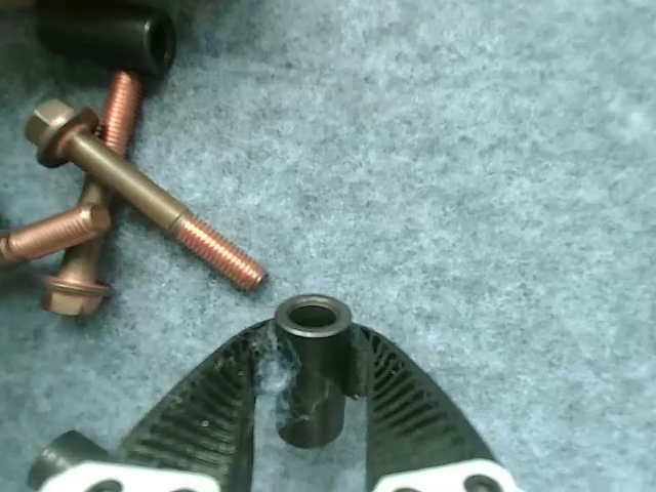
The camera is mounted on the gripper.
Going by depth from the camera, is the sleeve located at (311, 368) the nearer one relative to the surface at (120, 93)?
yes
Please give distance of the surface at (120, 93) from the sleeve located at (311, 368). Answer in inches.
3.9 inches
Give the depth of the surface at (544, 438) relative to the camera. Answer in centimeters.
13.4 centimeters
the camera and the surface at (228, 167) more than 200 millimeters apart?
no
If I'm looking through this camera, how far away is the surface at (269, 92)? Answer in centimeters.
14.0 centimeters
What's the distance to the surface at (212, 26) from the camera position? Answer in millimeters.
142 millimeters
